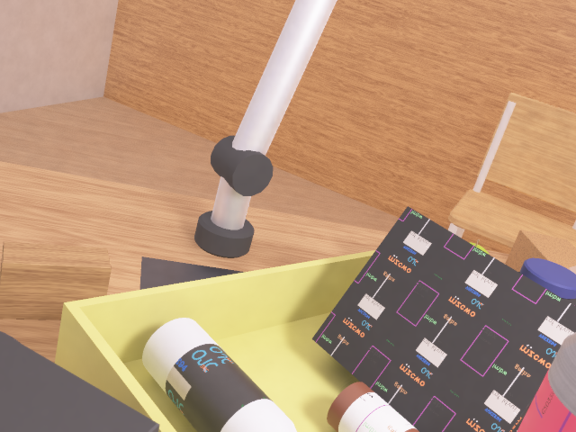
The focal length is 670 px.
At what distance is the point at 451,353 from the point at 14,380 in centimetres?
42.3

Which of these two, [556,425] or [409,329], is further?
[409,329]

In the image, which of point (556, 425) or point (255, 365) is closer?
point (556, 425)

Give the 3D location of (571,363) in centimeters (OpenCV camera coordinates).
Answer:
(12.1, 6.3, 28.8)

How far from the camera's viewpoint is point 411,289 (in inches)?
24.90

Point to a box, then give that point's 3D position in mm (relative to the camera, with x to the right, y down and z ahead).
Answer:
(447,330), at (142, 102, 599)

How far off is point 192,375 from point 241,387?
4.3 centimetres

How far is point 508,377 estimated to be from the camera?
0.56 metres

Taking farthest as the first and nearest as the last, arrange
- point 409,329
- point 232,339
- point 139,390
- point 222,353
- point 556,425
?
1. point 232,339
2. point 409,329
3. point 222,353
4. point 139,390
5. point 556,425

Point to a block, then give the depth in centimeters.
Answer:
(49,279), 62.1 centimeters

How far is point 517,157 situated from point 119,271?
2054mm

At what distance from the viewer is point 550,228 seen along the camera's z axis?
7.905 feet

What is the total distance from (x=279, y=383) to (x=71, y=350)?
20.3 centimetres

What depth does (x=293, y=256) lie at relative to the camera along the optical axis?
2.982 ft

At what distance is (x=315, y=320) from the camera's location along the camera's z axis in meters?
0.76

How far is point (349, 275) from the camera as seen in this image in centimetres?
78.0

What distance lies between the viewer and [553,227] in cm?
242.7

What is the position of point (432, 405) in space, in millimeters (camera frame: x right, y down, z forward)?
(125, 164, 582)

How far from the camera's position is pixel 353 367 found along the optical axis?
0.63 metres
